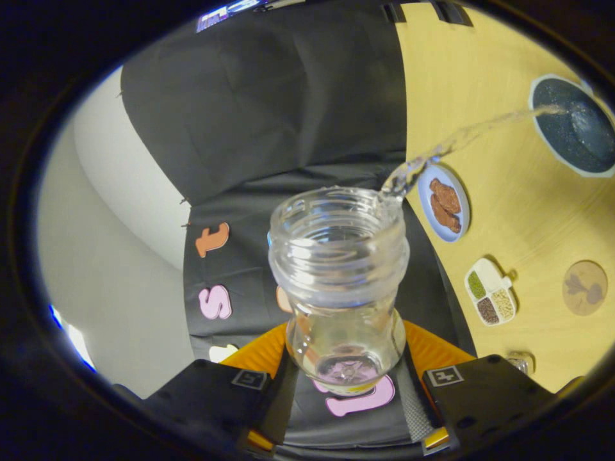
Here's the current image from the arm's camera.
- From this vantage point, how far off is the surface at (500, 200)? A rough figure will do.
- 8 inches.
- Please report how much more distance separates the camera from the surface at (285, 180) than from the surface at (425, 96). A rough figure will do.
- 31 inches.
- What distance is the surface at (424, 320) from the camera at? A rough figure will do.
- 22 inches.
